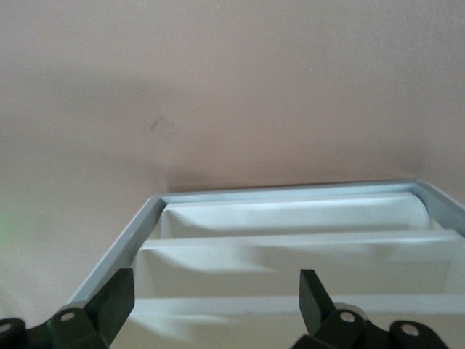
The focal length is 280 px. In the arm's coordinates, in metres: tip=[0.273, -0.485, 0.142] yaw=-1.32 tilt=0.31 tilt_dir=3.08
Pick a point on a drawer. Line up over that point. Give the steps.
Drawer: pixel (254, 308)
Where the gripper would land: (237, 186)
Error right in the image ≈ 0.022 m
Error up in the image ≈ -0.011 m
Image right, in the arm's axes = (cos(yaw), sin(yaw)) = (cos(-1.32), sin(-1.32)) = (0.248, -0.969)
Image up, in the arm's axes = (-sin(yaw), cos(yaw)) = (0.969, 0.248)
Move = error right × image right + error up × image up = 0.022 × (0.248, -0.969) + (-0.011) × (0.969, 0.248) = (-0.005, -0.024) m
Target = tip + move = (0.273, -0.485) + (-0.005, -0.024) = (0.268, -0.509) m
Distance to move = √((-0.005)² + (-0.024)²) = 0.025 m
Already lined up (within 0.02 m)? 0.025 ≥ 0.02, so no
